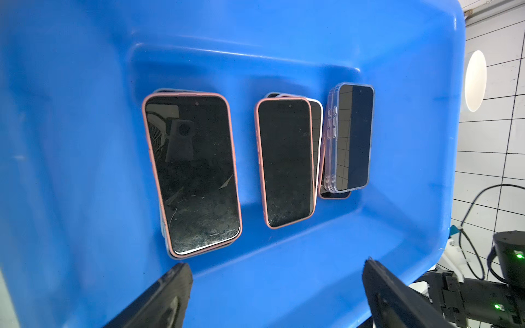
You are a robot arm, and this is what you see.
[request] Does the robot need to move its hand up or down, as its camera sees things, to point at the pink-cased phone @ 188,94?
[reply] In the picture, up.
[request] lateral offset of the blue storage box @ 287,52 from the gripper fingers (cm)?
[reply] For the blue storage box: 2.3 cm right.
[request] Left or right of the claw is the pink-cased phone @ 188,94?
[reply] Hmm, left.
